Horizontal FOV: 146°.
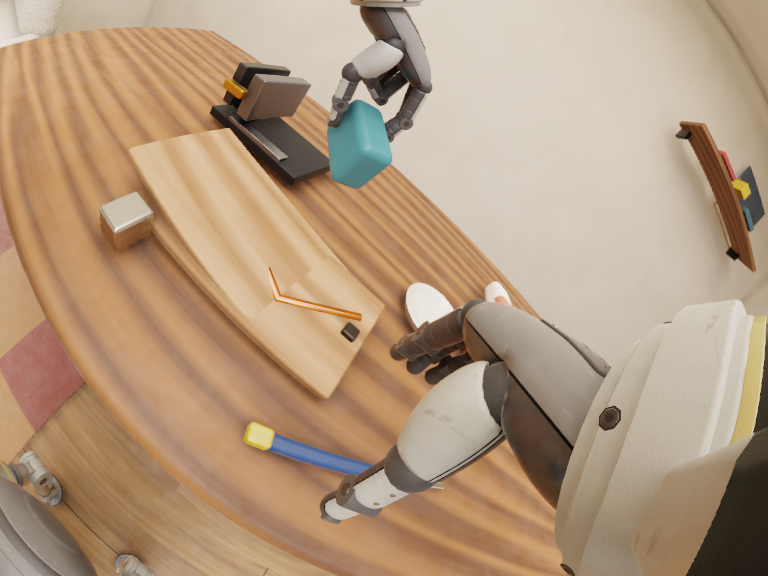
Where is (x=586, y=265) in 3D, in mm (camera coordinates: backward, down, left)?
(-1439, -128, -1149)

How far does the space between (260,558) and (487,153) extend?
191.9 cm

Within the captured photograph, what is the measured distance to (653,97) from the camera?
2.766 feet

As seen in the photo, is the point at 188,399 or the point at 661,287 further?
the point at 661,287

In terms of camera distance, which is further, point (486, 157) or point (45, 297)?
point (486, 157)

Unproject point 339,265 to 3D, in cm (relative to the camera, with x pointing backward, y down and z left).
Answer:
(-37.4, -2.8, 5.6)

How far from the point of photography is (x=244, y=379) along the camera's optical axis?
0.24m

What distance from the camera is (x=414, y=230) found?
2.005ft

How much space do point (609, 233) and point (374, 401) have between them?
163.6 centimetres

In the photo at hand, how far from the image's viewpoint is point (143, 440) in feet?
0.51

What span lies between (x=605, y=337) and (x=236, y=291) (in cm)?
210.5

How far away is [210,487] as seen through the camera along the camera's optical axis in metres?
0.17

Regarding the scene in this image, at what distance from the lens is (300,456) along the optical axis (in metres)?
0.22

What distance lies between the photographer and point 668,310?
132.0cm

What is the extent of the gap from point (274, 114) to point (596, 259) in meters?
1.69

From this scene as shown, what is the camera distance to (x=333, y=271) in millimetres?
361

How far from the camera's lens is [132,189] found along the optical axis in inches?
9.89

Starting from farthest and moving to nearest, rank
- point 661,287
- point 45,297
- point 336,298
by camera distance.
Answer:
point 661,287 → point 336,298 → point 45,297

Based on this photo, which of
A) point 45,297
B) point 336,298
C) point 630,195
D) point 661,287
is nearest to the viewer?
point 45,297

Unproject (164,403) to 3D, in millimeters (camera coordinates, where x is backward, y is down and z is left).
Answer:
(-182, 91, 174)

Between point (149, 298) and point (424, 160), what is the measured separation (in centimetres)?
150.9

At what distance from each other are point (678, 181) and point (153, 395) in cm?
203.8
